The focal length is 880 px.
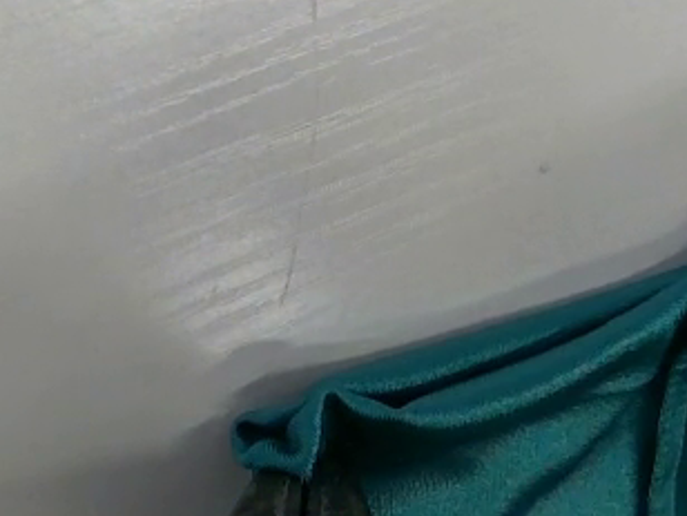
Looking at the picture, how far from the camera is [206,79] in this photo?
0.129m

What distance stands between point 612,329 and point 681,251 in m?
0.025

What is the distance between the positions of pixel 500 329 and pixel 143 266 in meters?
0.068

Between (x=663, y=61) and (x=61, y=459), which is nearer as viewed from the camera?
(x=61, y=459)

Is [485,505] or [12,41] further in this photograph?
[485,505]

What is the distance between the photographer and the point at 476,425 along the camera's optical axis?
15.6cm

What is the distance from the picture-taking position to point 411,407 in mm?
150

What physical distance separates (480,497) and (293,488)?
5.8 centimetres

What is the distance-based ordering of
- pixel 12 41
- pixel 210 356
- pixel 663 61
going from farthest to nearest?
pixel 663 61, pixel 210 356, pixel 12 41

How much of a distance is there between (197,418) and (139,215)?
3.5 centimetres

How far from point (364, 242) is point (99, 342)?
0.046 meters

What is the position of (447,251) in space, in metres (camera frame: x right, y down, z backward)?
(0.018, -0.001, -0.154)

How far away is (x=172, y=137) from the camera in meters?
0.129

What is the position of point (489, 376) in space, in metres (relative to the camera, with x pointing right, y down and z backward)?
(0.027, 0.022, -0.159)

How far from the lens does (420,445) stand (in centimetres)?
15.5

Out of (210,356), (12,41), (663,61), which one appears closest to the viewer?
(12,41)

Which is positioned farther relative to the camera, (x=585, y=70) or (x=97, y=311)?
(x=585, y=70)

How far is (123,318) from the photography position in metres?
0.132

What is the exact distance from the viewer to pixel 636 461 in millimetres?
181

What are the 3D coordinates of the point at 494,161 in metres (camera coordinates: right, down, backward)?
(0.026, -0.016, -0.154)

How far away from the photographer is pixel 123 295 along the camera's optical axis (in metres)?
0.131

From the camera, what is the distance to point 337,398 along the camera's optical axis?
14.3 cm

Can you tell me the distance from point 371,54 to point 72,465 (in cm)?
7.9
